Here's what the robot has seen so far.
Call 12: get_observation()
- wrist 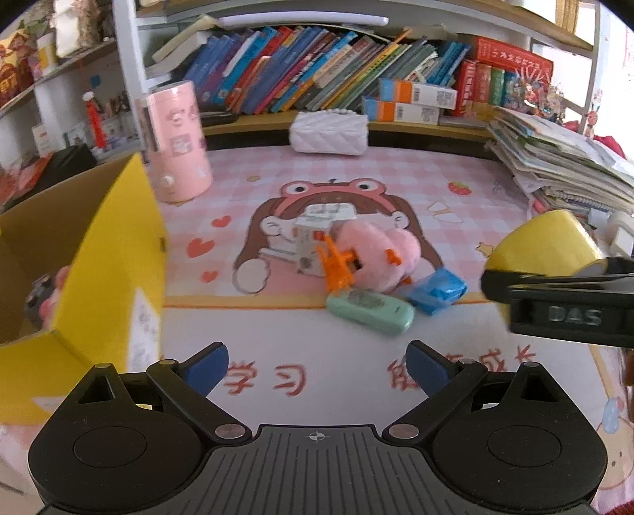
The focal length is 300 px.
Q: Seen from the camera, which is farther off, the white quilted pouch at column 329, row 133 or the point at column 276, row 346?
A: white quilted pouch at column 329, row 133
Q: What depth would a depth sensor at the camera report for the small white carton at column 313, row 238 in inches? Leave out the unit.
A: 9.4
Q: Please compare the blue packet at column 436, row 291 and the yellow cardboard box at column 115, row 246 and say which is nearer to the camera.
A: yellow cardboard box
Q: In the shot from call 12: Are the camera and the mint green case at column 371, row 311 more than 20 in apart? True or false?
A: false
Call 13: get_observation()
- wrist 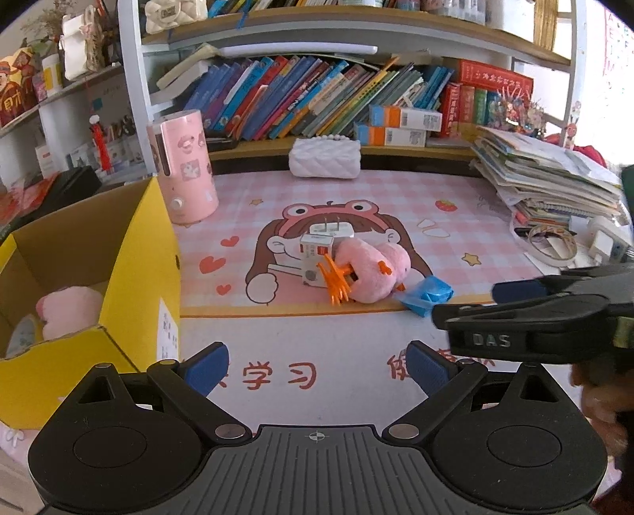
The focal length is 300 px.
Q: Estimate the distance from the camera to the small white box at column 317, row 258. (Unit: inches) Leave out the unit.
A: 11.0
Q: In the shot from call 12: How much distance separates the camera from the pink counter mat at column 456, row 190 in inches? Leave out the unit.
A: 14.9
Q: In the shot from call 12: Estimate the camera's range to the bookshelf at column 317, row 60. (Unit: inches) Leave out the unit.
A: 17.7
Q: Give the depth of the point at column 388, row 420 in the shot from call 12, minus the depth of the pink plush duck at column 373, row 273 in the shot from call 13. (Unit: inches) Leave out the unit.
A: -3.0
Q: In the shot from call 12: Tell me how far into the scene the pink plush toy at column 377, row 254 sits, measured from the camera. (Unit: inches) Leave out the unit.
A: 8.6
